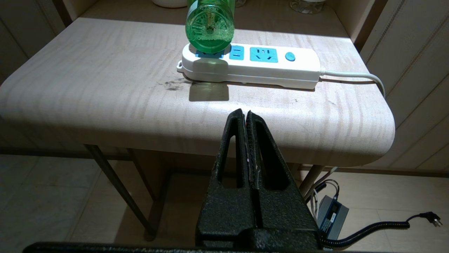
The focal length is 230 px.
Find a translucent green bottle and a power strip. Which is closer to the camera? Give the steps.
Translucent green bottle: pixel (209, 23), depth ≈ 19.4 cm
Power strip: pixel (266, 69), depth ≈ 27.0 cm
Depths: 19.4 < 27.0
Closer: translucent green bottle
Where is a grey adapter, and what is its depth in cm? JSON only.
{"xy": [331, 212], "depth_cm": 100.3}
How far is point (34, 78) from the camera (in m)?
0.286
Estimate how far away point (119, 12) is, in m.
0.413
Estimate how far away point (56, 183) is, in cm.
114.0
